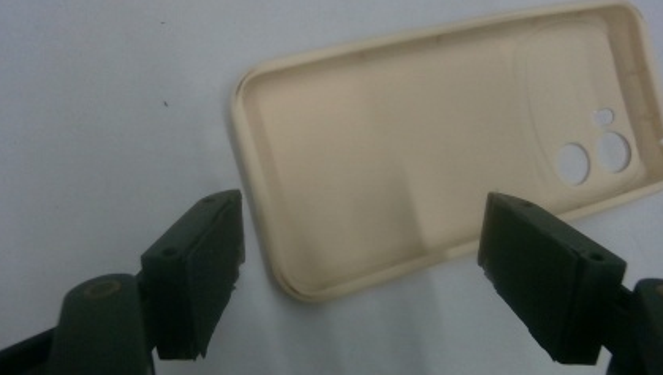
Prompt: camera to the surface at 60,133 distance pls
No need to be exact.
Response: 4 in

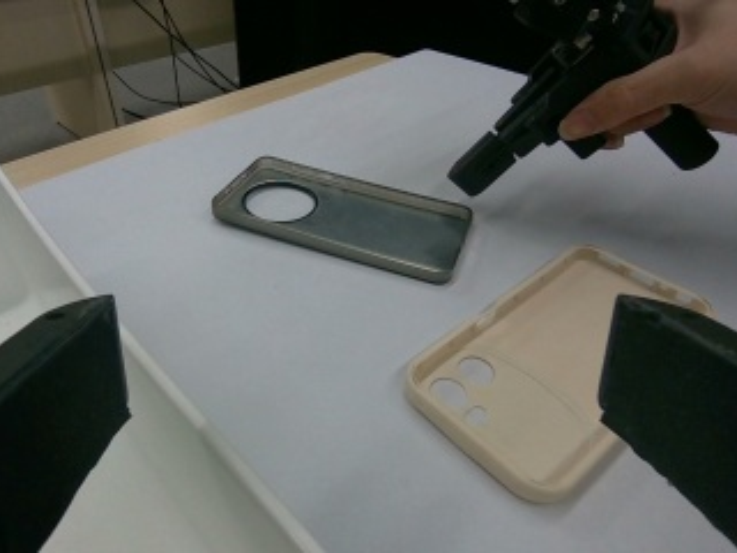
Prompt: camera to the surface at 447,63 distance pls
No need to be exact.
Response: 24 in

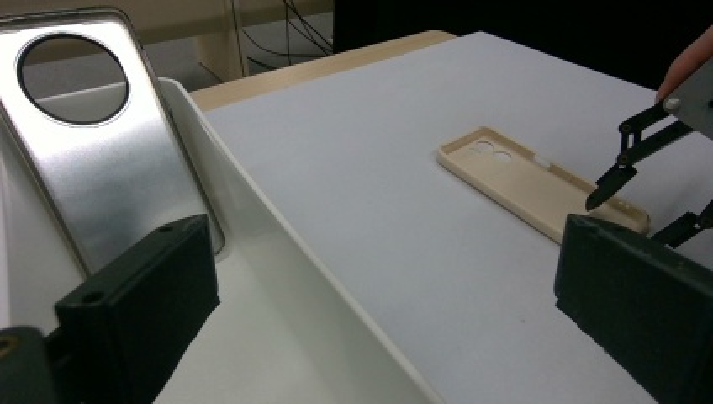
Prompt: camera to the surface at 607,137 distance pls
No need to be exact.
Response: 16 in

